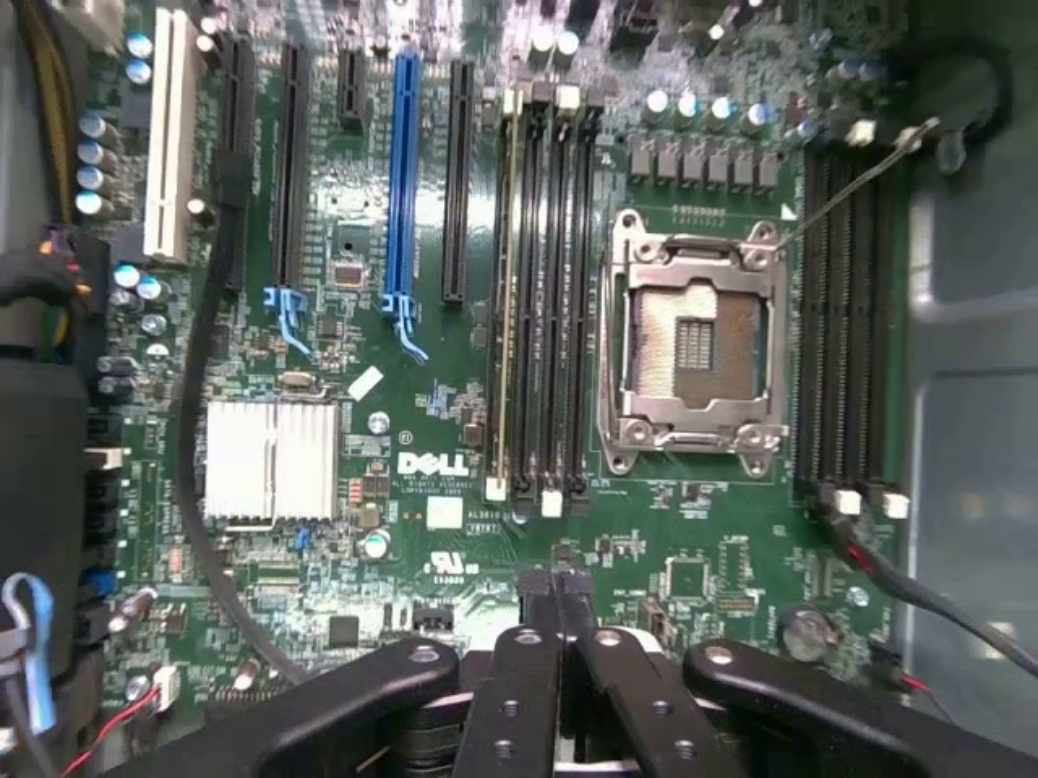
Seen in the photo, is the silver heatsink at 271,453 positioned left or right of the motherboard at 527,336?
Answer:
Left.
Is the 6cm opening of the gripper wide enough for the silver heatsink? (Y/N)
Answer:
Y.
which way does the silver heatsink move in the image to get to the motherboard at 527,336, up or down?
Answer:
Up.
